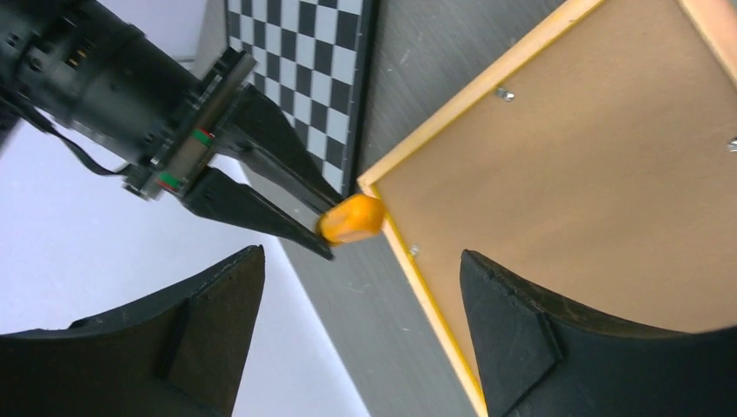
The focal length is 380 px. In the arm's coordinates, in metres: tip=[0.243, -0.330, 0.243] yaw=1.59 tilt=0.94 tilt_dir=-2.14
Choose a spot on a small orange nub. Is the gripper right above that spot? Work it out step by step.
Small orange nub: pixel (351, 221)
Going straight down, the gripper lands at: (579, 159)
Offset right in the image ≈ -0.009 m
Offset up in the image ≈ 0.011 m, after correcting for the viewing angle (in raw pixels, the point is below the landing spot)
Image right, in the arm's axes = (cos(yaw), sin(yaw)) = (cos(1.59), sin(1.59)) = (-0.019, 1.000)
Image up, in the arm's axes = (-sin(yaw), cos(yaw)) = (-1.000, -0.019)
Move = offset right × image right + offset up × image up = -0.009 × (-0.019, 1.000) + 0.011 × (-1.000, -0.019) = (-0.011, -0.009) m
Target = tip + move = (0.243, -0.330) + (-0.011, -0.009) = (0.232, -0.339) m
Length of the move = √((-0.011)² + (-0.009)²) = 0.014 m
Lined up (within 0.02 m)? 0.014 < 0.02, so yes
